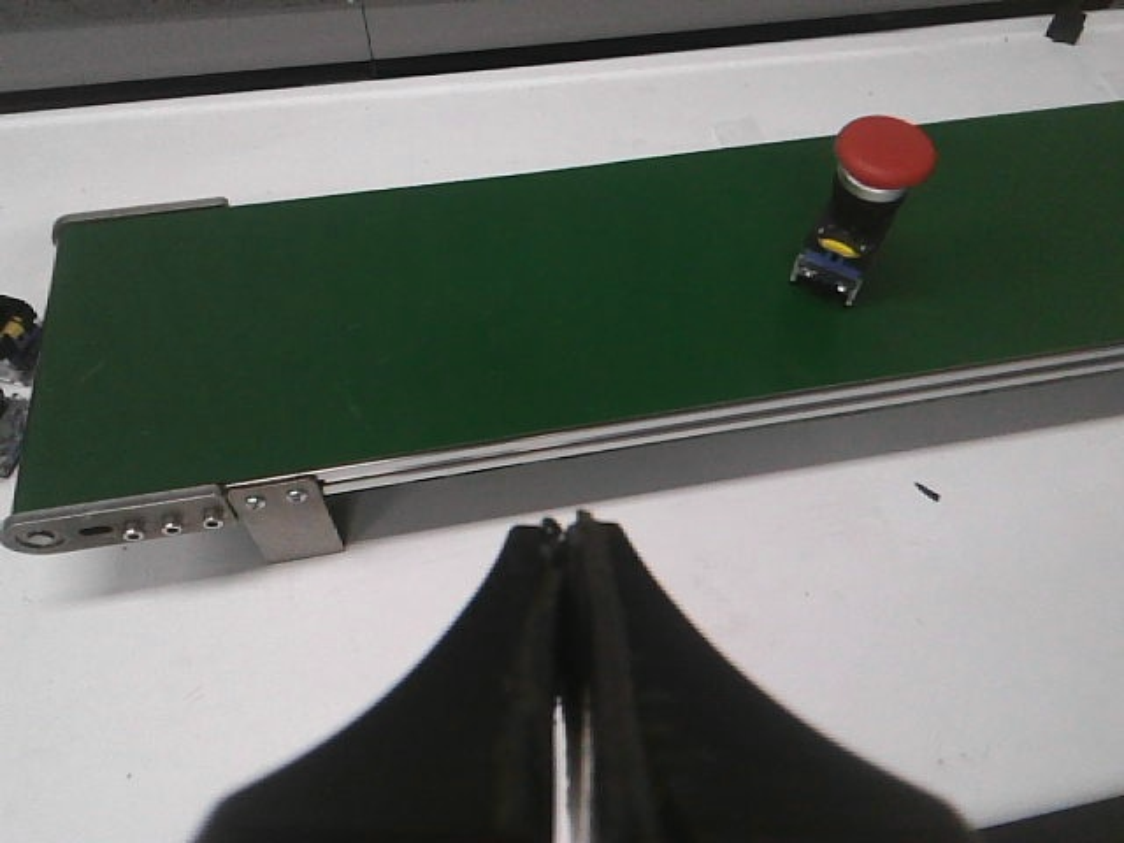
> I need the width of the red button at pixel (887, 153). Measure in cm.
3.8 cm
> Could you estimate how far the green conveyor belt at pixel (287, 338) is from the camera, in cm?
37.1 cm
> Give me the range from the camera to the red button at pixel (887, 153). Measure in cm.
34.5 cm
